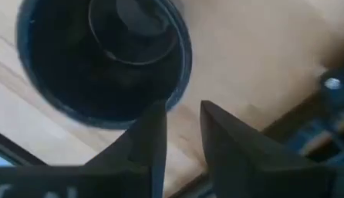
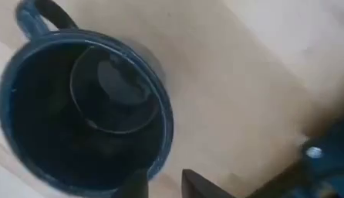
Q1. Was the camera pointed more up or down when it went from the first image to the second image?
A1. up

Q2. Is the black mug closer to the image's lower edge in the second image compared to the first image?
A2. yes

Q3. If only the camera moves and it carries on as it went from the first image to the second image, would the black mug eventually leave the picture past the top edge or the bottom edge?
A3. the bottom edge

